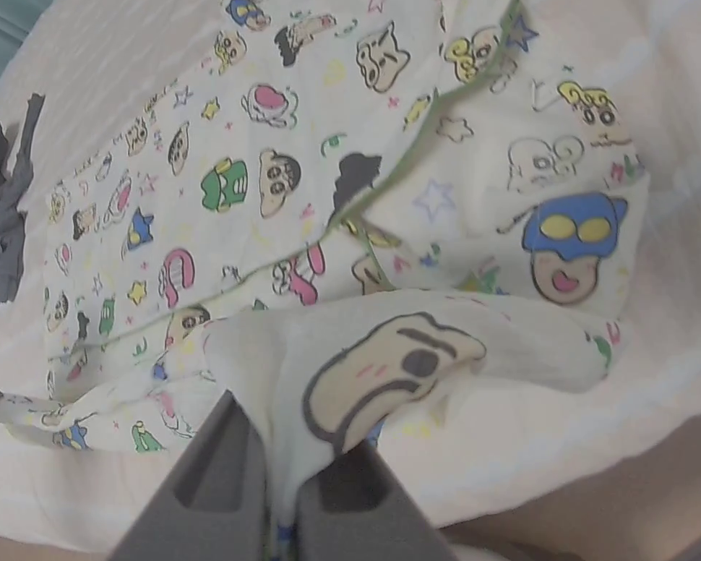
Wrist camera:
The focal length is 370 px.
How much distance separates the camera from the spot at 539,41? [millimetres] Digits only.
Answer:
199
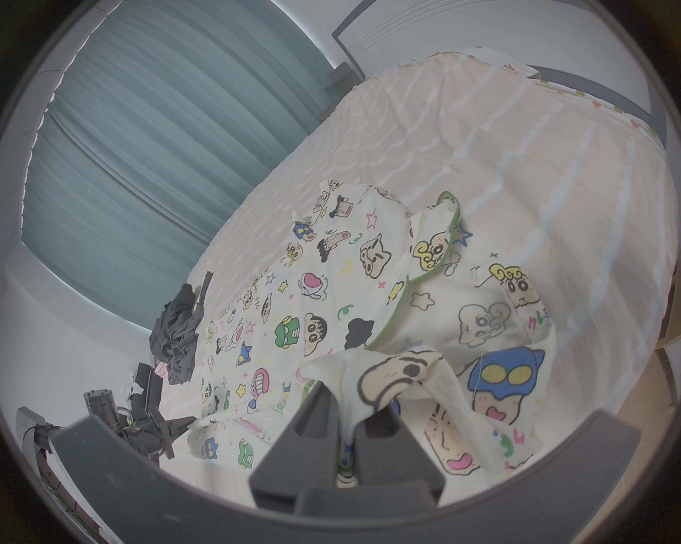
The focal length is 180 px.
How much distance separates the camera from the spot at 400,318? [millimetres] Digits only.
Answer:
155
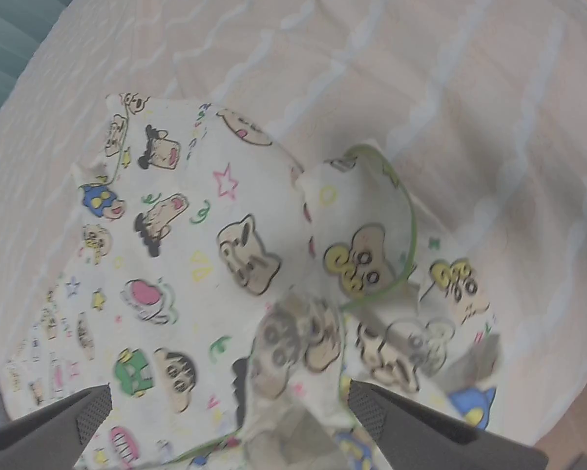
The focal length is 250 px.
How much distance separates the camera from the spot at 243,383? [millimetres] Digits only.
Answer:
154
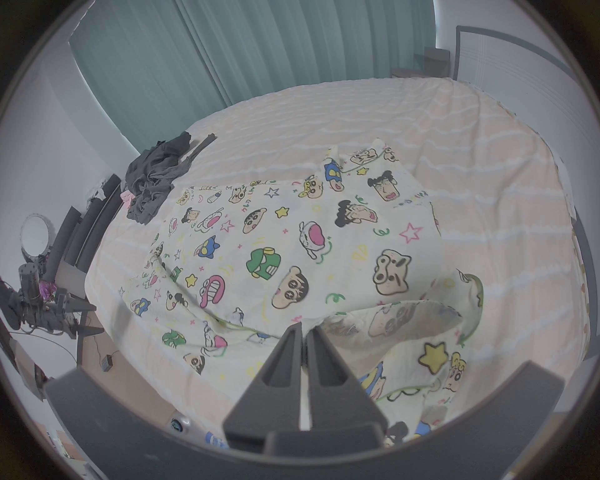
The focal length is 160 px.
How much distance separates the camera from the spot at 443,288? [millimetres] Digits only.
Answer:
134
